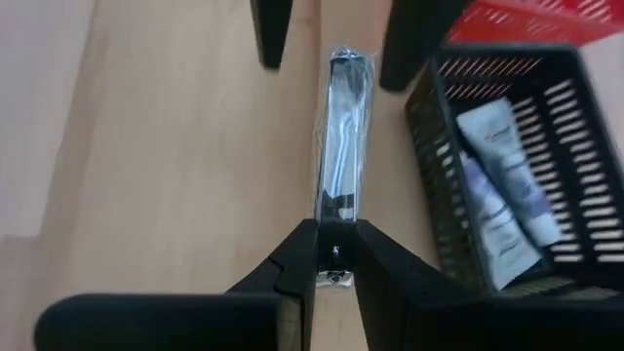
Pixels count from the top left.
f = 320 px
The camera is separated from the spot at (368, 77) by 10.3 cm.
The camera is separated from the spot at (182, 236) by 16.8 cm.
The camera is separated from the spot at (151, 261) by 16.1 cm.
